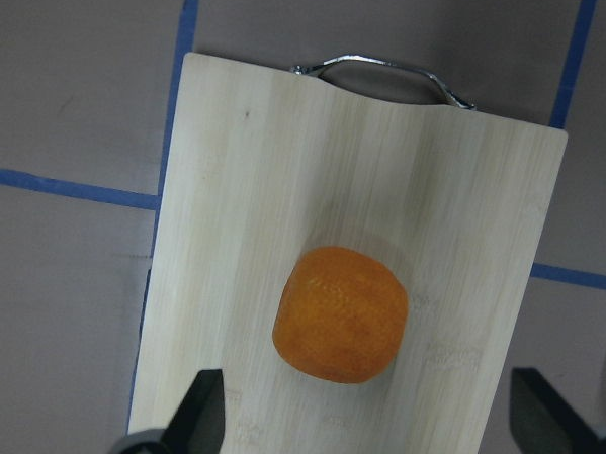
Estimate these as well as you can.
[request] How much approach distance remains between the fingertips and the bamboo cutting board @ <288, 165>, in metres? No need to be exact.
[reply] 0.10
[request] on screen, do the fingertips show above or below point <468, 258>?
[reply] Below.
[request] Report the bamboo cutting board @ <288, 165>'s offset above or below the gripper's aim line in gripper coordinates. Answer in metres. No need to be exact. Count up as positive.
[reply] 0.07
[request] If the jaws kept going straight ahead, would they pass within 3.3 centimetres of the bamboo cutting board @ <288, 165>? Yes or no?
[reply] No.
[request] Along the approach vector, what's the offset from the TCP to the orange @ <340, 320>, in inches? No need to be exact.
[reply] 2
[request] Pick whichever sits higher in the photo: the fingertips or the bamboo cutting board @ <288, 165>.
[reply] The bamboo cutting board @ <288, 165>.
